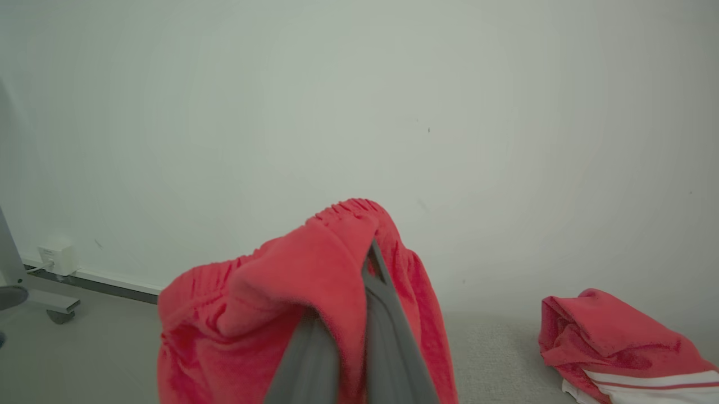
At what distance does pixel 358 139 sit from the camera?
0.571 m

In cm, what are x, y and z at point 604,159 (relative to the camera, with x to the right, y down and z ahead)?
(47.9, -12.5, 50.8)

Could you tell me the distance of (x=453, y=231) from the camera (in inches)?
24.16

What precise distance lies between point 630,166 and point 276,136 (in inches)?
28.26

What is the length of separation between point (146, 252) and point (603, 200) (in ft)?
3.725

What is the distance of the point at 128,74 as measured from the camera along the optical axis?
1.933ft

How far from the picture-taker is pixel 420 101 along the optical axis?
1.725ft

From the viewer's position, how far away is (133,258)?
2.579ft

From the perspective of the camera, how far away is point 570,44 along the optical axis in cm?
45.1

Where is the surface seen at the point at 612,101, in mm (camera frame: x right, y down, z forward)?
(464, -222, 470)

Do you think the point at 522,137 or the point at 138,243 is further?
the point at 138,243

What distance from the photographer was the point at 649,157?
49.1 centimetres

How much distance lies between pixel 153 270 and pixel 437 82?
0.895 meters

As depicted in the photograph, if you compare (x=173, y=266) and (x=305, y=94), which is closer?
(x=305, y=94)

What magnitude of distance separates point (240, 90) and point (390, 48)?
31.7 centimetres

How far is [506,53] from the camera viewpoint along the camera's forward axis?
473 mm

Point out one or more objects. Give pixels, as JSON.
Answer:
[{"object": "fabric", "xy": [314, 280]}]
